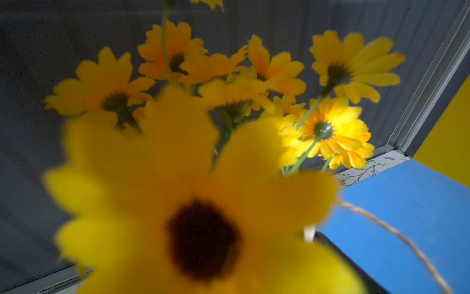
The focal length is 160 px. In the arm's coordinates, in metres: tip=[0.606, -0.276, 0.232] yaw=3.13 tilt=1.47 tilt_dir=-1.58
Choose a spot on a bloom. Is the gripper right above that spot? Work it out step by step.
Bloom: pixel (351, 65)
Going straight down, the gripper lands at: (237, 286)
Offset right in the image ≈ 0.066 m
Offset up in the image ≈ 0.045 m
Image right, in the arm's axes = (cos(yaw), sin(yaw)) = (cos(3.13), sin(3.13)) = (-1.000, 0.012)
Image up, in the arm's axes = (-sin(yaw), cos(yaw)) = (-0.012, -1.000)
Move = offset right × image right + offset up × image up = 0.066 × (-1.000, 0.012) + 0.045 × (-0.012, -1.000) = (-0.067, -0.044) m
Goal = tip + move = (0.606, -0.276) + (-0.067, -0.044) = (0.539, -0.320) m
Length of the move = √((-0.067)² + (-0.044)²) = 0.080 m
Lined up (within 0.02 m)? 0.080 ≥ 0.02, so no
